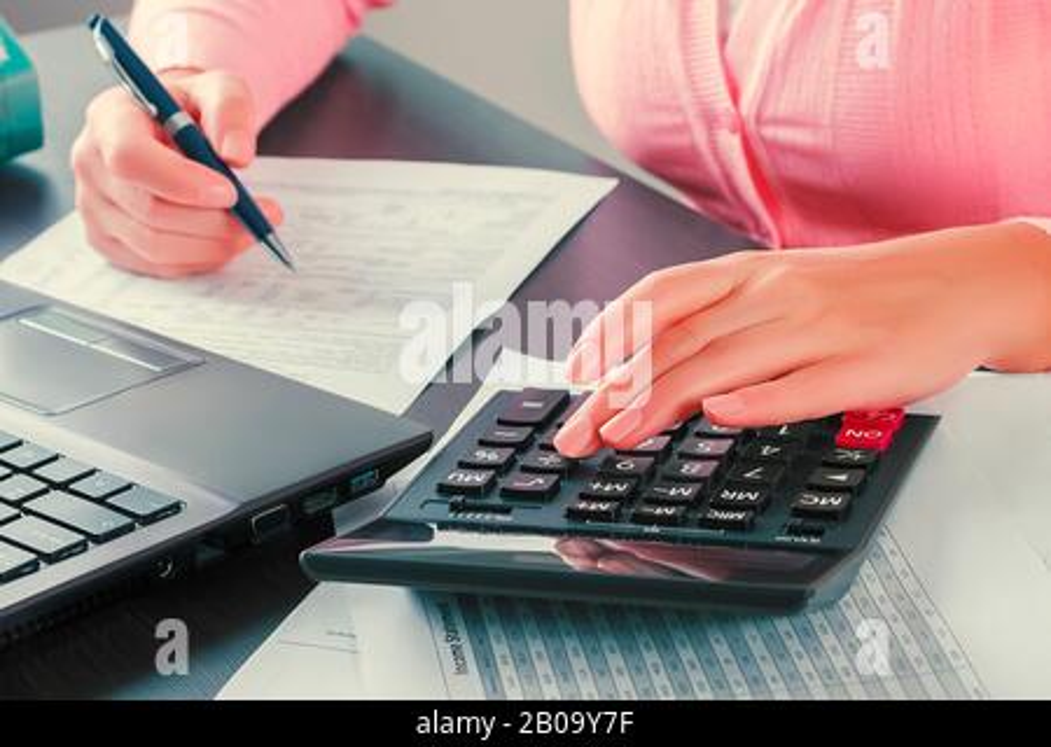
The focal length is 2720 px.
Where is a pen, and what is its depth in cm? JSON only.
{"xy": [181, 129], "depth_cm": 104.6}
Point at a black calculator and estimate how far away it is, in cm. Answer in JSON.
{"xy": [638, 512], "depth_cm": 77.1}
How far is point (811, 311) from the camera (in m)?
0.85
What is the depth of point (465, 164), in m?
1.15
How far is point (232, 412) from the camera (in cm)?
85.9
